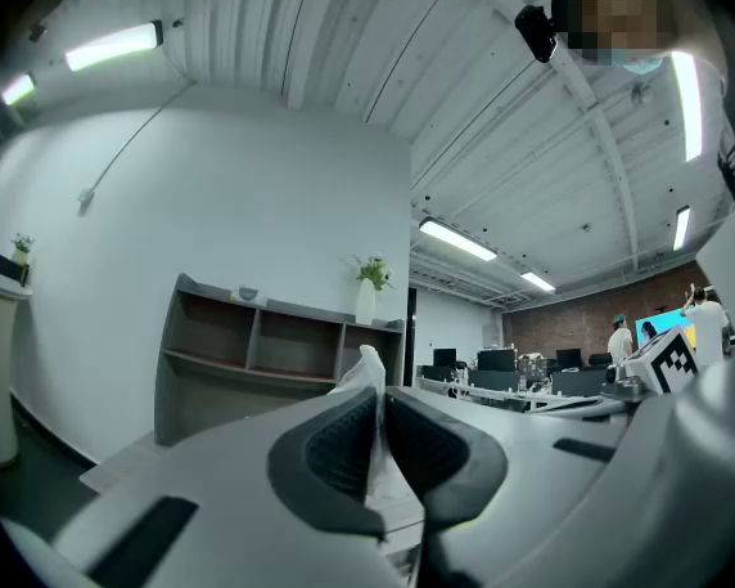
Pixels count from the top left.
[INFO] pixel (526, 372) camera distance: 1.90 metres.
[INFO] pixel (251, 393) camera distance: 0.63 metres.
[INFO] pixel (419, 254) camera distance: 3.06 metres.
